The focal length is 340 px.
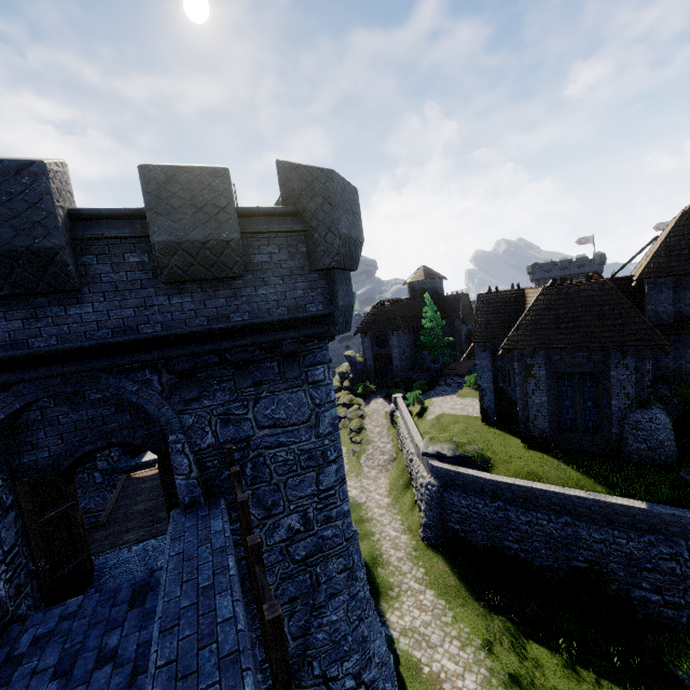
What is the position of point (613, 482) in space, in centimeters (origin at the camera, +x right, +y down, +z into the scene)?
(1251, 639, 1605)

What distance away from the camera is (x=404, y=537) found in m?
20.7

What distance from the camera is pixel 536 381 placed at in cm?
1944

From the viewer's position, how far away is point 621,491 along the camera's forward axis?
1552 centimetres

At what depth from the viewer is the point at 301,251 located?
6891 mm

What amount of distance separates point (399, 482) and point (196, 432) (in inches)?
829

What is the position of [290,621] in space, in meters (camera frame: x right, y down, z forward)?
(-1.22, 6.19, 7.72)

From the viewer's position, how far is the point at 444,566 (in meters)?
17.8

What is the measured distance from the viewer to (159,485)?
1112 centimetres

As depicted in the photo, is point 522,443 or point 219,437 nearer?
point 219,437

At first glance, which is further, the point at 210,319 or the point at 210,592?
the point at 210,319

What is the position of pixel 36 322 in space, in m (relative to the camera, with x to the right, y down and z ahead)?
(-4.76, -0.34, 5.31)

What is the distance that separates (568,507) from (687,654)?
534 cm

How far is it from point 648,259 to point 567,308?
15.4ft

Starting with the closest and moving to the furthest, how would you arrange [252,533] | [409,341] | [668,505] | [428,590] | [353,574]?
[252,533] → [353,574] → [668,505] → [428,590] → [409,341]

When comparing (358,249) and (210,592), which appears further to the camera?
(358,249)

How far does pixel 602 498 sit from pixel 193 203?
61.1 ft

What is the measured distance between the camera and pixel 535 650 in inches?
539

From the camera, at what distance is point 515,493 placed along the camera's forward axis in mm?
16828

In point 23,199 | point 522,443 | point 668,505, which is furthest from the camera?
point 522,443

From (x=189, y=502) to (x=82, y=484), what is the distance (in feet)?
30.7

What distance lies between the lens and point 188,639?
385cm

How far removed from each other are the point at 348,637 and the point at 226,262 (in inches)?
345
